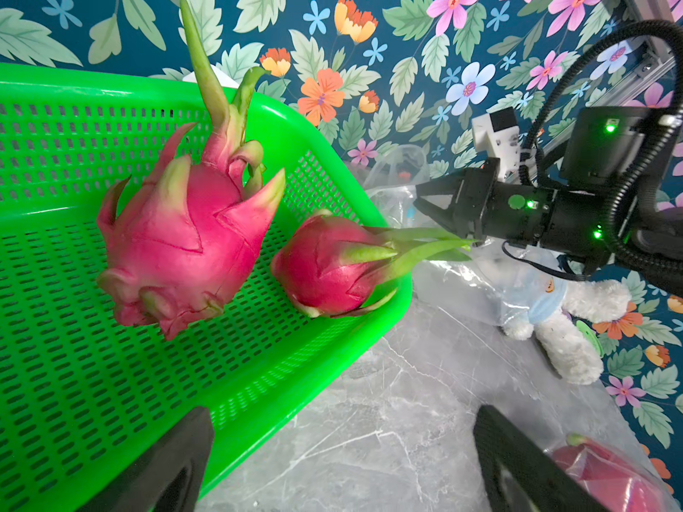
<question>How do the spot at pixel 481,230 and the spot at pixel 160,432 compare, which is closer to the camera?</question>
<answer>the spot at pixel 160,432</answer>
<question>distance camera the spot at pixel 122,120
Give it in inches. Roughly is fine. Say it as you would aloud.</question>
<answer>nine inches</answer>
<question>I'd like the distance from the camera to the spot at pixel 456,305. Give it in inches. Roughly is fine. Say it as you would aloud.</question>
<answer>eighteen inches</answer>
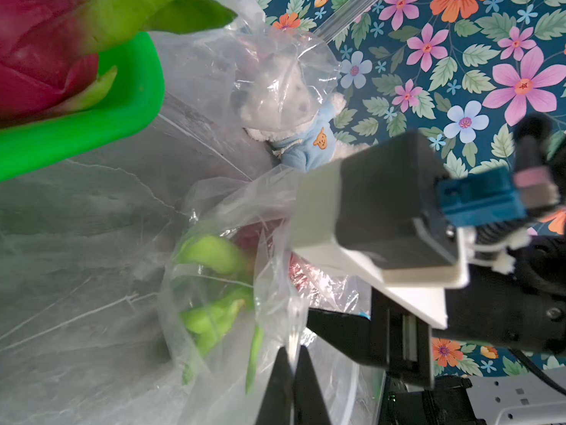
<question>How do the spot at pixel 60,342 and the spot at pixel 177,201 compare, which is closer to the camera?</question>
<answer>the spot at pixel 60,342</answer>
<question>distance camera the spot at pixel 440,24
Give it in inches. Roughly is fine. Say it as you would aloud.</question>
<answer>twenty-three inches</answer>
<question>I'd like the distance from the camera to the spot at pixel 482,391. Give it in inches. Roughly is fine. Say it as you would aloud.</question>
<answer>fourteen inches</answer>
